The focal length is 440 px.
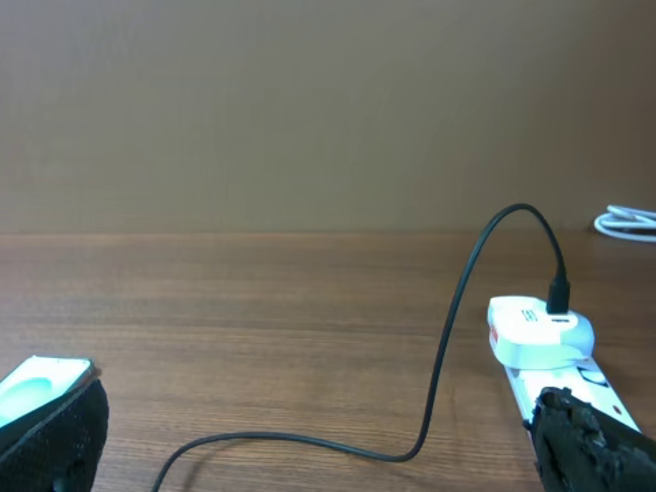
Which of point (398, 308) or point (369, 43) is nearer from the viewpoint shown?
point (398, 308)

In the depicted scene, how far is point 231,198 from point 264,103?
0.144 metres

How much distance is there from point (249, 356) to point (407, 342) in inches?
5.70

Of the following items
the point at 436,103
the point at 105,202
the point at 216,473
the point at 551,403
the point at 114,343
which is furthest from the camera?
the point at 105,202

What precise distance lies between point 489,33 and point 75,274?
0.584 meters

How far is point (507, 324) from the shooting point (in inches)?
13.24

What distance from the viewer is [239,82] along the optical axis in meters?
0.561

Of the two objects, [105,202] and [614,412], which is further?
[105,202]

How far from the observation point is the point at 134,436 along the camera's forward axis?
32.1cm

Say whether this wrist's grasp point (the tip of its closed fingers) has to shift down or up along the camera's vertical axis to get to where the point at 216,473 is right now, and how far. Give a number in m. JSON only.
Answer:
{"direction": "down", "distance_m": 0.117}

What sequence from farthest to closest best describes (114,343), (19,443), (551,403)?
(114,343)
(551,403)
(19,443)

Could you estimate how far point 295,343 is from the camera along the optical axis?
41.2 cm

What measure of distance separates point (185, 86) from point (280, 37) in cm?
14.0

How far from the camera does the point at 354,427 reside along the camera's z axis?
1.057ft

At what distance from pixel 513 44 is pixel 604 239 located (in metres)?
0.278

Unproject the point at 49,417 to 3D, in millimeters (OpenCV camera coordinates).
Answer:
(-48, 29, 74)

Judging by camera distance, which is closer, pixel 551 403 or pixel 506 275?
pixel 551 403

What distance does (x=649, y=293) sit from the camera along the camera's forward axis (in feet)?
1.527

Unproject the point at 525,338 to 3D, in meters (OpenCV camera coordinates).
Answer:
(0.143, 0.067, 0.323)

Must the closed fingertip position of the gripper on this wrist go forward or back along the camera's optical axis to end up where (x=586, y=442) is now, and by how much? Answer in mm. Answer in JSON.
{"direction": "back", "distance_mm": 18}

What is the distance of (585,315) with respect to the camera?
43.5cm

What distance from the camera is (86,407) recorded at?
86mm

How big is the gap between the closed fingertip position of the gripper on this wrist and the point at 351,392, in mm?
272

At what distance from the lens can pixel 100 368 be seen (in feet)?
1.279

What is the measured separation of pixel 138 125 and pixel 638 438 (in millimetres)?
638

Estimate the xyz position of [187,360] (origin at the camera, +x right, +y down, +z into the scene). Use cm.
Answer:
(-12.6, 10.3, 39.7)

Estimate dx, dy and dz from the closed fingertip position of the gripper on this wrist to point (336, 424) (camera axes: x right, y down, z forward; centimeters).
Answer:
(0.8, 9.6, 23.0)
